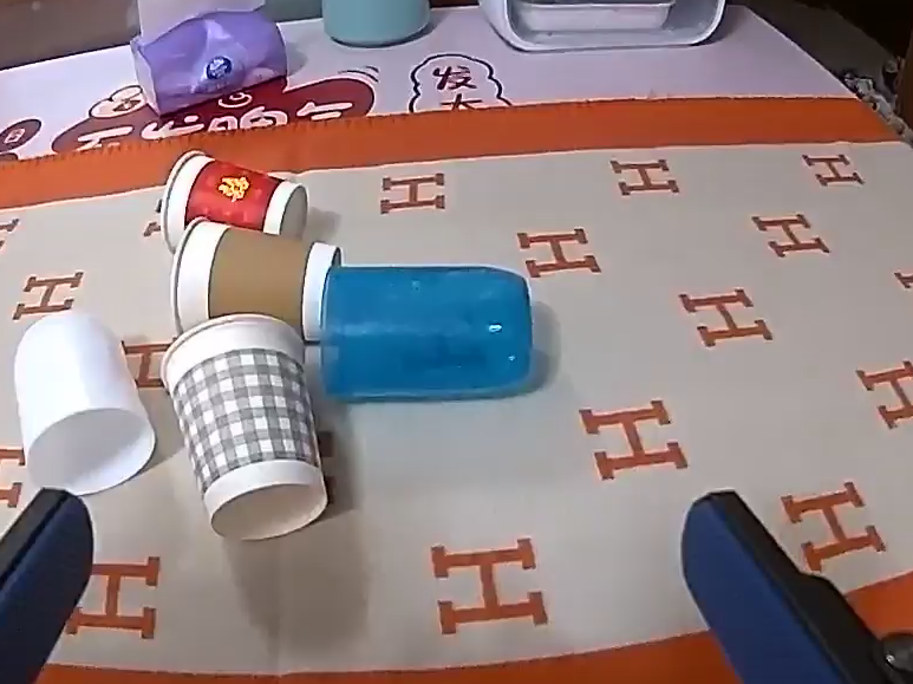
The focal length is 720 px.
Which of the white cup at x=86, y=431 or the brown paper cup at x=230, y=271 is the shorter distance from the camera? Closer: the white cup
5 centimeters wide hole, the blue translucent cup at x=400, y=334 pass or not No
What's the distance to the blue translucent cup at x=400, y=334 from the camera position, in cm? That's 34.4 centimeters.
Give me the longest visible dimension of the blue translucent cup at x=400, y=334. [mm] around 101 millimeters
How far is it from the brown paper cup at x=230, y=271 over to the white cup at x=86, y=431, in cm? They're about 11.3 centimeters apart.
